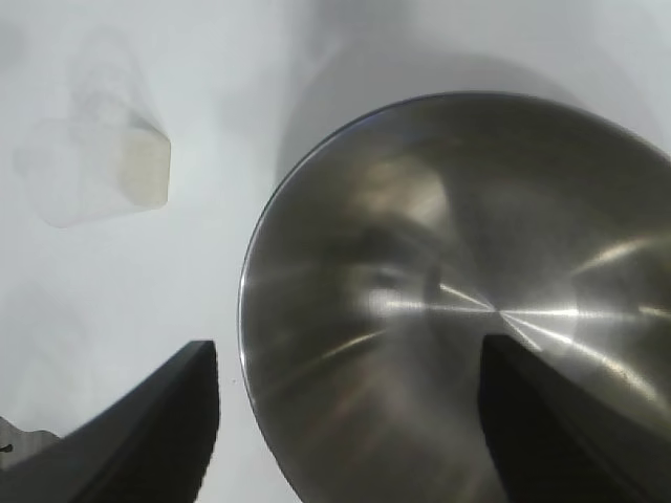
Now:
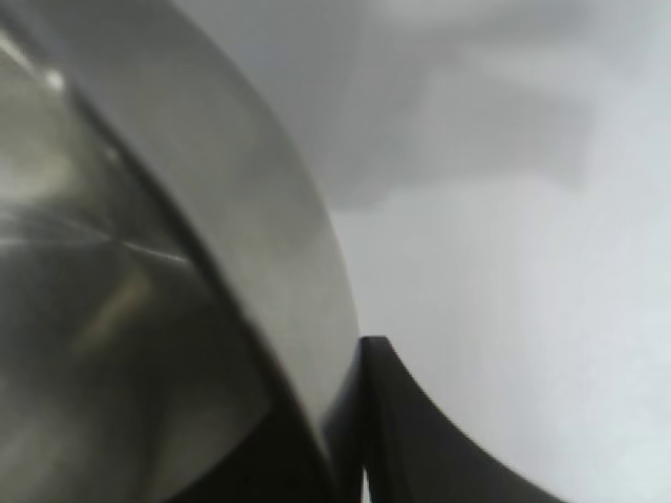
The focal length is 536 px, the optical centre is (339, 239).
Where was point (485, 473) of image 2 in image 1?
on the gripper
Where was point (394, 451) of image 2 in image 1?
on the gripper
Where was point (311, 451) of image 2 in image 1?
on the gripper
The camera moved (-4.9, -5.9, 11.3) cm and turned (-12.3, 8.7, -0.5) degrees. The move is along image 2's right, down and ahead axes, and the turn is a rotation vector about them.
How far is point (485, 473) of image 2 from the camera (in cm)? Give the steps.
Same point in image 1: it moves with the camera, so can't triangulate
Depth by eye ≈ 6.9 cm
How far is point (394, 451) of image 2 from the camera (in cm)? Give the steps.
Same point in image 1: it moves with the camera, so can't triangulate
Depth by eye ≈ 7.5 cm
